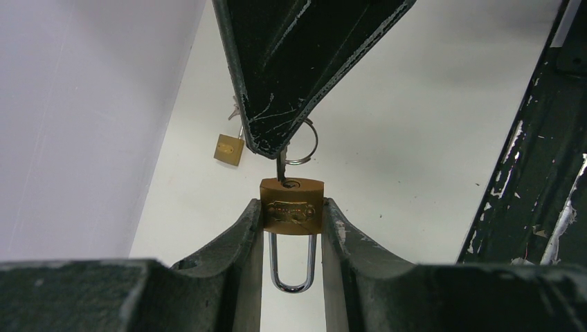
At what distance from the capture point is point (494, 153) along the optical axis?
31.8 cm

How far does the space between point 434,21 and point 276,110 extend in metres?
0.364

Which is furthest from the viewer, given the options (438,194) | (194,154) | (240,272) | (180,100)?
(180,100)

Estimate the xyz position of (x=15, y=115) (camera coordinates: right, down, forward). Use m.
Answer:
(-0.546, -0.100, 0.573)

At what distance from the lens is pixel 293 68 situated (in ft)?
0.334

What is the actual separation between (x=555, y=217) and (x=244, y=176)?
44.4 cm

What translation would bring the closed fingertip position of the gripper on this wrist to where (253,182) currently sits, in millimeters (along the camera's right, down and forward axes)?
(-79, 10, 391)

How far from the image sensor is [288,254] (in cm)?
47.1

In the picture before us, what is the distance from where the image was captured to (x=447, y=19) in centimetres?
36.9

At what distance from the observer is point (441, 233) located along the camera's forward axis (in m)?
0.340

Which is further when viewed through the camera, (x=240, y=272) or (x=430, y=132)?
(x=430, y=132)

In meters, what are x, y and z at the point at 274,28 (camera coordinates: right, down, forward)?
(-0.007, -0.043, 0.093)

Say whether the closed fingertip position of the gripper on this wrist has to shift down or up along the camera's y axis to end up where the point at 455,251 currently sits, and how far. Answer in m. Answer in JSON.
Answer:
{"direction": "down", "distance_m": 0.075}

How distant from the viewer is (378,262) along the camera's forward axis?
0.074 meters

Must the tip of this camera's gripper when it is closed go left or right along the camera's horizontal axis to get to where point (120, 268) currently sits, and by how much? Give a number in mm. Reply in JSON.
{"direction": "left", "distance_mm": 18}

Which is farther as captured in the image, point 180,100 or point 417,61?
point 180,100

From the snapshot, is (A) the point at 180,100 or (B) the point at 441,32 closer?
(B) the point at 441,32

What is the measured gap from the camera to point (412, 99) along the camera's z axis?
0.382 meters

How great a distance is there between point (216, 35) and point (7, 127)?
44.9cm

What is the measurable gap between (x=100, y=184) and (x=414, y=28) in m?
0.743

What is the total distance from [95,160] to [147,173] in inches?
4.87

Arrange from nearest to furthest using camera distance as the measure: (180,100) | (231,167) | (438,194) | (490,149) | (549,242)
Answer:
(549,242), (490,149), (438,194), (231,167), (180,100)

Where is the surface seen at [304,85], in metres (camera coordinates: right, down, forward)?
(0.002, -0.029, 0.106)

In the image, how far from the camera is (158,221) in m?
0.724

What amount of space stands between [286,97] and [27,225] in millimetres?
798

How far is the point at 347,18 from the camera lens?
9.5cm

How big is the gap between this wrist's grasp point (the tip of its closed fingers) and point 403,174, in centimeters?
26.4
